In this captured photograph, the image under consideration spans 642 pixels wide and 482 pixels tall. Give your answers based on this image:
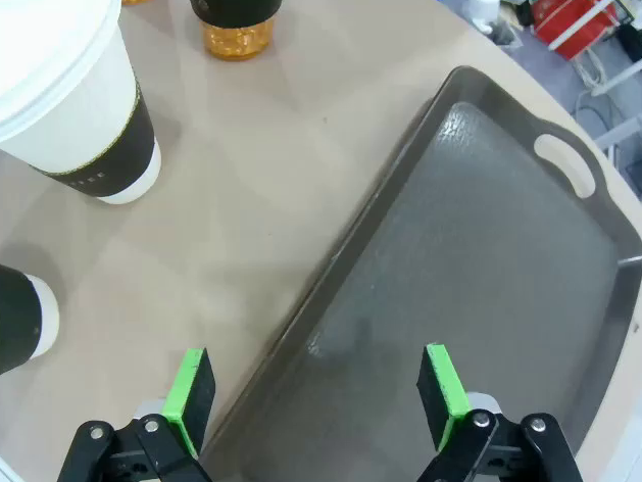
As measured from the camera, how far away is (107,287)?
225mm

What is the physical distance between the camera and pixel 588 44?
1.434m

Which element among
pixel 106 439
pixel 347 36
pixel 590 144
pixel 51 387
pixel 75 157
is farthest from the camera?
pixel 590 144

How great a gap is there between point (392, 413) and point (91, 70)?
0.265m

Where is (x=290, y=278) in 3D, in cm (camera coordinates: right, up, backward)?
(-2.1, -2.5, -24.8)

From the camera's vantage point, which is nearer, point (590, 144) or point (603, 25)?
point (590, 144)

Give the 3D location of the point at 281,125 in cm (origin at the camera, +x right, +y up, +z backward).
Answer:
(-2.9, 8.6, -26.4)

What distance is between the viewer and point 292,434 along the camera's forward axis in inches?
8.98

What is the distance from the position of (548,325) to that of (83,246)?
37.8cm

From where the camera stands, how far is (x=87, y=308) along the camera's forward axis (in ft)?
0.723

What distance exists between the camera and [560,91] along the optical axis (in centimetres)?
153.4

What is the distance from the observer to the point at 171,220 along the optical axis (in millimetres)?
240

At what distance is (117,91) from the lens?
0.136 metres

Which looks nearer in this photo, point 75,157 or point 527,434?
point 527,434

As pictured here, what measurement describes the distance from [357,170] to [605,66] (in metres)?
2.491

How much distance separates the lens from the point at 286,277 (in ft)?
0.812

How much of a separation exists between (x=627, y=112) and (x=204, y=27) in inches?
99.01

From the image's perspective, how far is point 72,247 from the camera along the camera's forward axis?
0.225m

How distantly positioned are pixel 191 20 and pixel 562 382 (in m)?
0.461

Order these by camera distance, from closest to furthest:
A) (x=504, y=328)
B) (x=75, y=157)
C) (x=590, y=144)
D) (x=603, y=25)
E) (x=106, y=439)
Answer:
(x=106, y=439) < (x=75, y=157) < (x=504, y=328) < (x=590, y=144) < (x=603, y=25)

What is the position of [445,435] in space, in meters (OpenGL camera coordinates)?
(0.038, -0.058, -0.097)

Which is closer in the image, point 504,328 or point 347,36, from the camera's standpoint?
point 504,328
